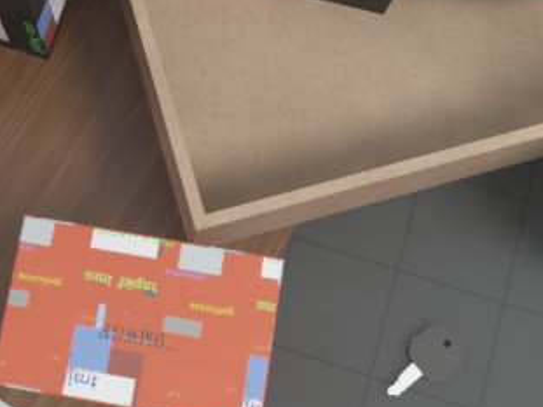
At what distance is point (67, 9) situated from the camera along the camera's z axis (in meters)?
0.522

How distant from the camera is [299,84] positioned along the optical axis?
1.733 feet

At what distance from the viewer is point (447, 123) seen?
53.4 centimetres

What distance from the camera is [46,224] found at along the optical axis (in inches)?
13.21

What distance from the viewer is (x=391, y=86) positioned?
534 mm

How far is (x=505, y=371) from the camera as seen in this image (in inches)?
20.29

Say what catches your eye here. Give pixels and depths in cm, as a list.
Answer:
- box [138, 322]: 33.3 cm
